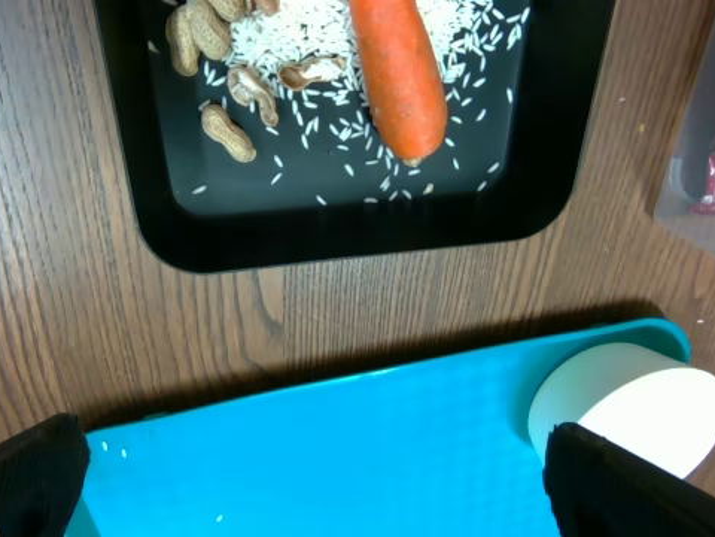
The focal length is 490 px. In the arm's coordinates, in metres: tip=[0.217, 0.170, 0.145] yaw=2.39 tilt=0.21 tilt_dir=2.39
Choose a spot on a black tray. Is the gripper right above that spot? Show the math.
Black tray: at (253, 224)
Spot straight below the gripper: (248, 203)
Offset right in the image ≈ 0.001 m
Offset up in the image ≈ -0.010 m
Image right, in the arm's axes = (cos(yaw), sin(yaw)) = (cos(2.39), sin(2.39)) = (-0.731, 0.683)
Image up, in the arm's axes = (-sin(yaw), cos(yaw)) = (-0.683, -0.731)
Move = offset right · image right + offset up · image up = 0.001 · (-0.731, 0.683) + (-0.010) · (-0.683, -0.731) = (0.006, 0.008) m
New position = tip + move = (0.217, 0.170) + (0.006, 0.008) = (0.223, 0.178) m
Length of the move = √(0.006² + 0.008²) = 0.010 m
Lined up (within 0.02 m)? 0.010 < 0.02, so yes
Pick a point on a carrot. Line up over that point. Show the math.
Carrot: at (399, 66)
Spot straight below the gripper: (248, 203)
Offset right in the image ≈ 0.059 m
Offset up in the image ≈ 0.060 m
Image right, in the arm's axes = (cos(yaw), sin(yaw)) = (cos(2.39), sin(2.39)) = (-0.731, 0.683)
Image up, in the arm's axes = (-sin(yaw), cos(yaw)) = (-0.683, -0.731)
Move = offset right · image right + offset up · image up = 0.059 · (-0.731, 0.683) + 0.060 · (-0.683, -0.731) = (-0.084, -0.004) m
New position = tip + move = (0.217, 0.170) + (-0.084, -0.004) = (0.133, 0.166) m
Length of the move = √((-0.084)² + (-0.004)²) = 0.084 m
Already lined up (within 0.02 m)? 0.084 ≥ 0.02, so no
